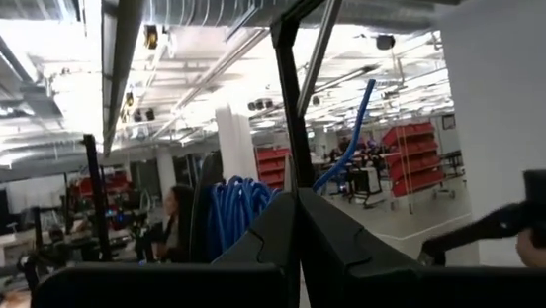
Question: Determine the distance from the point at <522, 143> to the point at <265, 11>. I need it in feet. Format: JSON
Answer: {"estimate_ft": 8.9}

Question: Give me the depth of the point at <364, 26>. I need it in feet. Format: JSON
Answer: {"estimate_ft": 11.4}

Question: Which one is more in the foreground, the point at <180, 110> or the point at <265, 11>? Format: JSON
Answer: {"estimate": "point at <265, 11>"}

